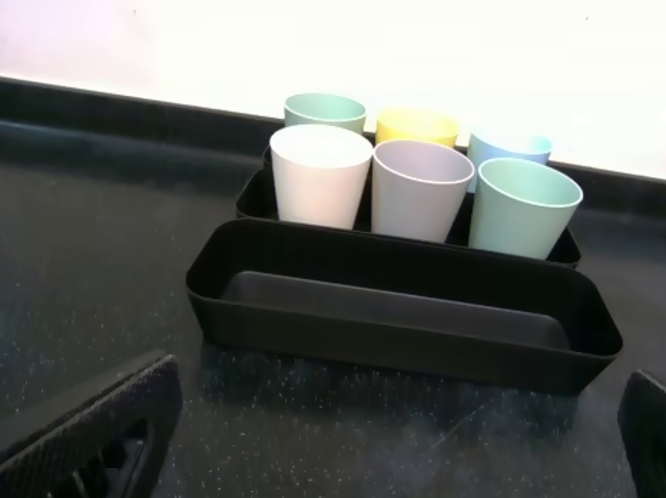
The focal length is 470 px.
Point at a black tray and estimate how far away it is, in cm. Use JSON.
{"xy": [261, 308], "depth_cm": 26.5}
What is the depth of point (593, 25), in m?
0.441
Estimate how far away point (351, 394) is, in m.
0.274
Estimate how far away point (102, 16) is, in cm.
47.6
